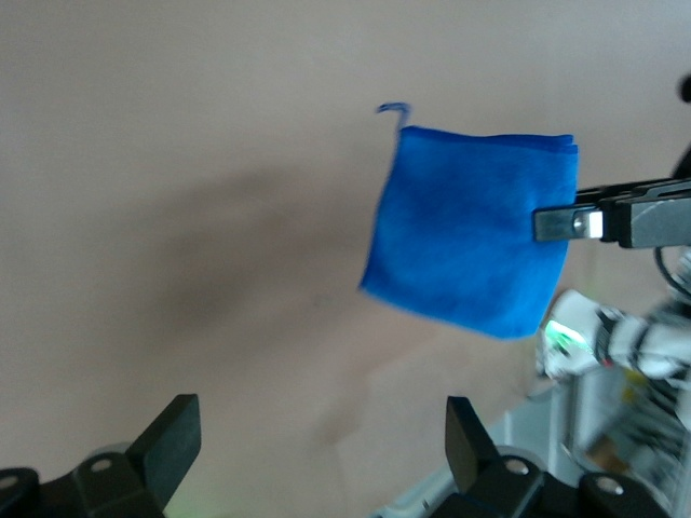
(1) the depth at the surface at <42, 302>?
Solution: 45.5 cm
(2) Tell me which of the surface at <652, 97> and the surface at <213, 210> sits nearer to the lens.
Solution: the surface at <213, 210>
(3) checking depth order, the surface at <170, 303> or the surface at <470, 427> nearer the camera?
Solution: the surface at <470, 427>
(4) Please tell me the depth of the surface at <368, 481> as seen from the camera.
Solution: 81.9 cm
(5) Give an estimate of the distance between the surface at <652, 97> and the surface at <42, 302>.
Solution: 132.9 cm
